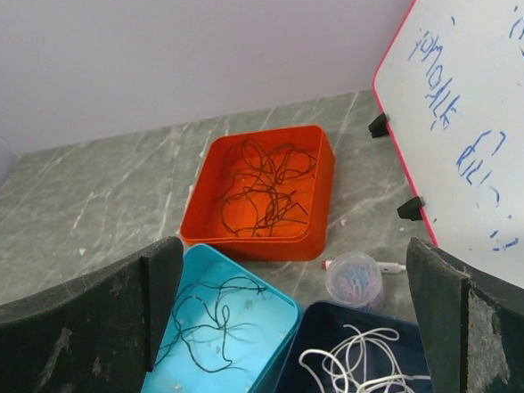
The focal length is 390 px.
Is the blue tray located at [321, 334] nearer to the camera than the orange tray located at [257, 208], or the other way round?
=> blue tray
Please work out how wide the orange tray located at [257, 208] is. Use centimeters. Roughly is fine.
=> 20
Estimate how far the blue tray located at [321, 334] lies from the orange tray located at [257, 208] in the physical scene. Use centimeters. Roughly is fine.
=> 21
